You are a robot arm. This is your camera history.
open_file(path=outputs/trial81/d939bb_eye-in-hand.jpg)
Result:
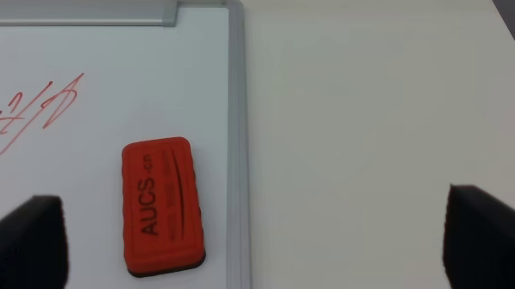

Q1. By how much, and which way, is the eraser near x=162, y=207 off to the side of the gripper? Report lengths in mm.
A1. Left: 52 mm.

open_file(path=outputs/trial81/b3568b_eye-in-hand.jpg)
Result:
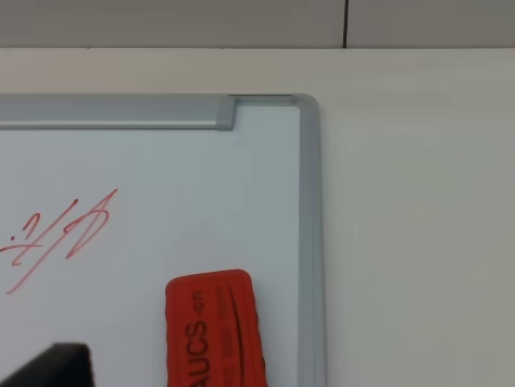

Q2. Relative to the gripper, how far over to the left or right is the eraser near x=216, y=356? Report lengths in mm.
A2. Left: 52 mm.

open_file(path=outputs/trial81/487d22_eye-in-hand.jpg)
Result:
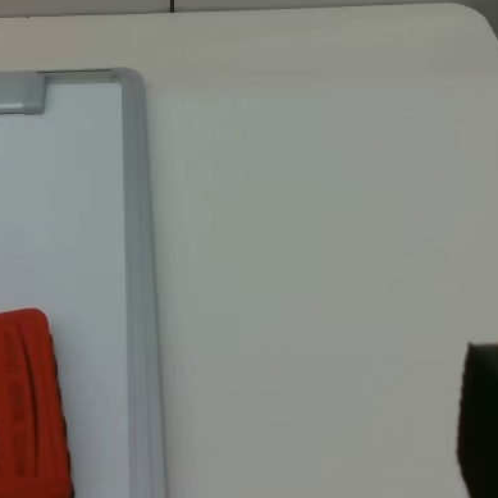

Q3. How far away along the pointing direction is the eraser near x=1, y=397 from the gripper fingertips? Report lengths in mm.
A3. Roughly 209 mm.

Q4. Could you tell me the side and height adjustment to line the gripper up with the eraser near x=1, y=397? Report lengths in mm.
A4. Left: 71 mm, down: 160 mm.

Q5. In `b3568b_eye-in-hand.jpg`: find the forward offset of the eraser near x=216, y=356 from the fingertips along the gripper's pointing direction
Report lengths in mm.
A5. Roughly 218 mm.

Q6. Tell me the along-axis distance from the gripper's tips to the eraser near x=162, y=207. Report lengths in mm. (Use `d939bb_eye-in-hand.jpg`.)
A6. Roughly 217 mm.

